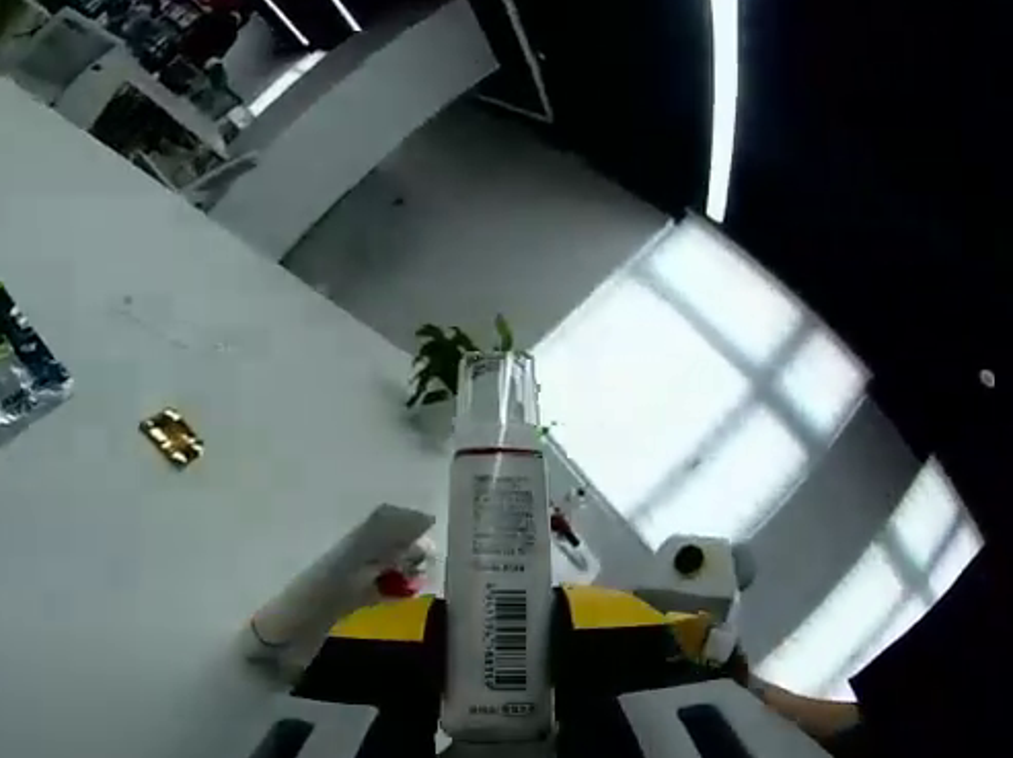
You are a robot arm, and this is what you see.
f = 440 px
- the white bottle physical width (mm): 26
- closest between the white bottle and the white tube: white bottle
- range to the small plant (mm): 1147
